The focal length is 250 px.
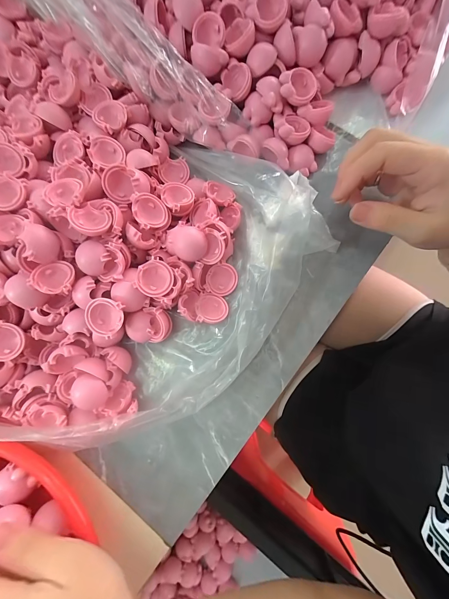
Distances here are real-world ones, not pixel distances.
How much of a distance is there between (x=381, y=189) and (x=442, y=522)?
25.3 cm

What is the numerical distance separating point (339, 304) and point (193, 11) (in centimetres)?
28.5

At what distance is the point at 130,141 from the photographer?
0.759ft

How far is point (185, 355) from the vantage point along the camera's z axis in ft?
0.76

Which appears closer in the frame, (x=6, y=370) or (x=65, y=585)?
(x=65, y=585)

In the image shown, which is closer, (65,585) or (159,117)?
(65,585)

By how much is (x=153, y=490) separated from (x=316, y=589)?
188mm

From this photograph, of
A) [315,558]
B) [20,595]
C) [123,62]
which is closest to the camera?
[20,595]

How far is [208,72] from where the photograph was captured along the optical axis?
22.9 cm

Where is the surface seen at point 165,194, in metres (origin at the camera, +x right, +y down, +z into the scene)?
(-0.053, -0.095, 0.228)

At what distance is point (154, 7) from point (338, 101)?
7.64 inches

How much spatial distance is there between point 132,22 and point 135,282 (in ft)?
0.70

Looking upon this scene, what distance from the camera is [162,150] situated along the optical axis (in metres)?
0.24

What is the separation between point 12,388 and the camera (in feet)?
0.68

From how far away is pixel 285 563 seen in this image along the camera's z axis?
0.34m

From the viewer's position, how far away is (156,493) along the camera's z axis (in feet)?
0.71

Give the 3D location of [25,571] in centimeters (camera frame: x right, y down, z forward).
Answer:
(-12.3, 16.8, 15.6)

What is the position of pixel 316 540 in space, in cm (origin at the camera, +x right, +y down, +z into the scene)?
(16.2, 42.5, 44.4)

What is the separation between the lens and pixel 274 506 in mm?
455

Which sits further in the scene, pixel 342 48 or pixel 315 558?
pixel 315 558

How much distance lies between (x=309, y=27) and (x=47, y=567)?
1.460 feet

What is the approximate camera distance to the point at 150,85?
9.13 inches

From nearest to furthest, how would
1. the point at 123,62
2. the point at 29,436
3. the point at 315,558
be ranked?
1. the point at 29,436
2. the point at 123,62
3. the point at 315,558
